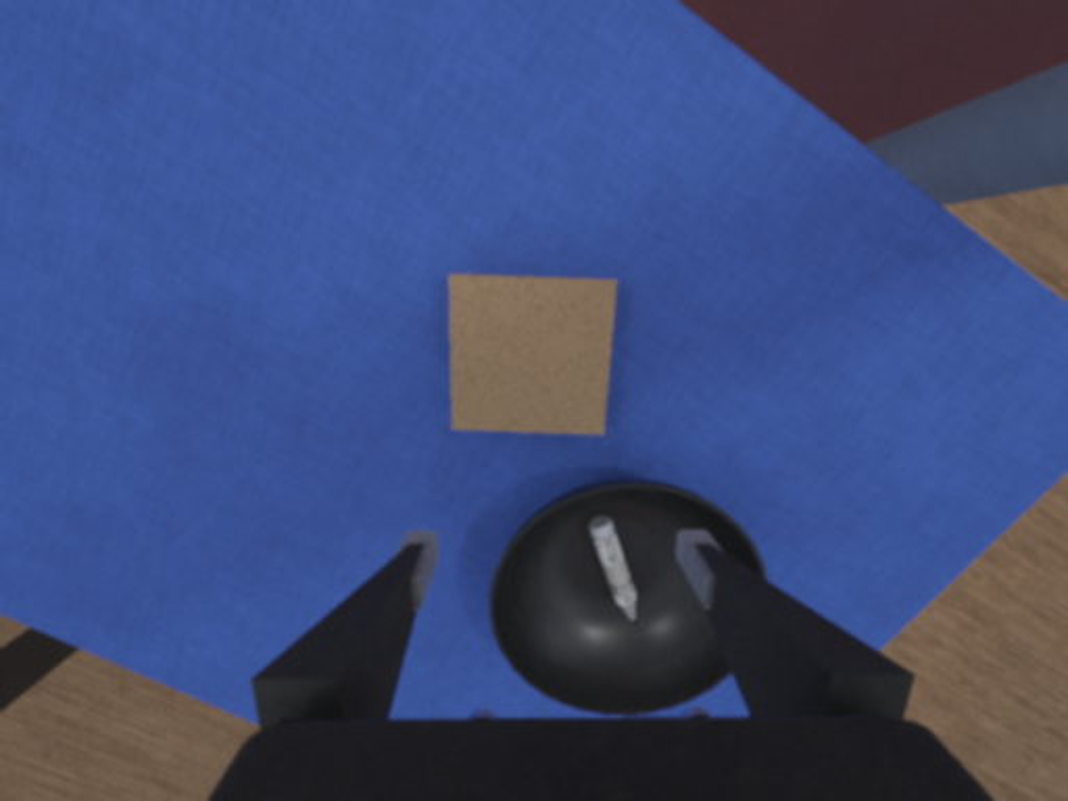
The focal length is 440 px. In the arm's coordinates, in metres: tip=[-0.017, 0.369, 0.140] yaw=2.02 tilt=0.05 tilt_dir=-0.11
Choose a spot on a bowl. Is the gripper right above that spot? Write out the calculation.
Bowl: pixel (578, 612)
Spot straight below the gripper: (548, 417)
Error right in the image: about 0.026 m
Error up in the image: about -0.168 m
Image right, in the arm's axes = (cos(yaw), sin(yaw)) = (cos(2.02), sin(2.02)) = (-0.434, 0.901)
Image up, in the arm's axes = (-sin(yaw), cos(yaw)) = (-0.901, -0.434)
Move = error right * image right + error up * image up = 0.026 * (-0.434, 0.901) + (-0.168) * (-0.901, -0.434) = (0.140, 0.096) m
Goal = tip + move = (-0.017, 0.369) + (0.140, 0.096) = (0.123, 0.465) m
Length of the move = sqrt(0.140^2 + 0.096^2) = 0.170 m
Lined up (within 0.02 m)? 0.170 >= 0.02, so no
